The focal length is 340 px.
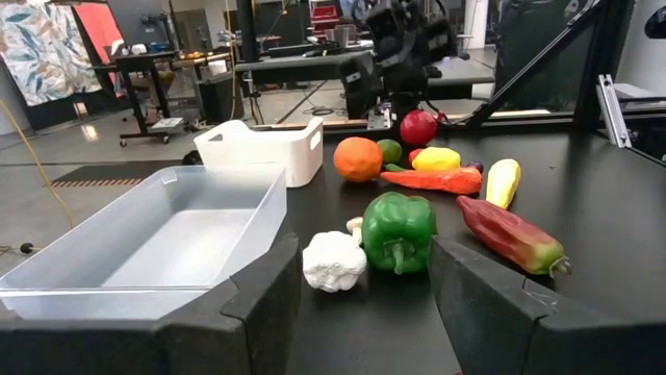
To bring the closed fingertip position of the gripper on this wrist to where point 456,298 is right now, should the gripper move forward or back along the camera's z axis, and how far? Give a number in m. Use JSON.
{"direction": "back", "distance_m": 0.024}

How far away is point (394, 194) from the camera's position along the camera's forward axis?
343 mm

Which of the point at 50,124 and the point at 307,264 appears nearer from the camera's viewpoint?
the point at 307,264

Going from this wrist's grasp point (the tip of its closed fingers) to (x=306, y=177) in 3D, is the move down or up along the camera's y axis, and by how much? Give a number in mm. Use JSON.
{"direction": "up", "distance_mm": 40}

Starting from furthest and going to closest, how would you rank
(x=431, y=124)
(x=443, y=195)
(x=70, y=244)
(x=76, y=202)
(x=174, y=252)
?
(x=76, y=202) > (x=431, y=124) > (x=443, y=195) > (x=174, y=252) > (x=70, y=244)

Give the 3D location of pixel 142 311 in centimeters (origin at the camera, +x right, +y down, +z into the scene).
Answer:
(-14.7, 9.2, 25.3)

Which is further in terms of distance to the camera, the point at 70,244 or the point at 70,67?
the point at 70,67

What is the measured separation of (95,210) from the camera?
2606 millimetres

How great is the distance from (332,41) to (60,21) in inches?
251.58

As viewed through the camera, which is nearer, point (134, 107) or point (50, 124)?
point (134, 107)

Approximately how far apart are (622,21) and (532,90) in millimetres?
1370

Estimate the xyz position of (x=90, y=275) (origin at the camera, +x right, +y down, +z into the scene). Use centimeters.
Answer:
(-25.6, 8.8, 34.7)

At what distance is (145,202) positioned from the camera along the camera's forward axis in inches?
17.03

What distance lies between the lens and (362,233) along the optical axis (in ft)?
1.07

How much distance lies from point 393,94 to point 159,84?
488.5 centimetres

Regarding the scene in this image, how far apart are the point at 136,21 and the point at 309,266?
15.754 feet

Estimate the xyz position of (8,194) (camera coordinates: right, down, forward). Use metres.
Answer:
(-3.008, 0.031, 3.072)

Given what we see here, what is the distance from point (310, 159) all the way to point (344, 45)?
84.2cm

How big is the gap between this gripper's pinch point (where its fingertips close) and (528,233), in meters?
0.28

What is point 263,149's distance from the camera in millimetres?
512

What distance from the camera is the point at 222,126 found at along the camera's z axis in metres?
0.64

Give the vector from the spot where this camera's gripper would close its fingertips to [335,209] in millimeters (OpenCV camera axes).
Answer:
(-10, 7, 359)

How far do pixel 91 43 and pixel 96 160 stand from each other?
9.921 ft

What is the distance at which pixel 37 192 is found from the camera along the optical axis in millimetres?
3038

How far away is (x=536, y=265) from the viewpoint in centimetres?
30.2

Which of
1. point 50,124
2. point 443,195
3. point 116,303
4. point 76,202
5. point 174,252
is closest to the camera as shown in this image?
point 116,303

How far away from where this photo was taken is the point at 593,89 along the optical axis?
0.65 meters
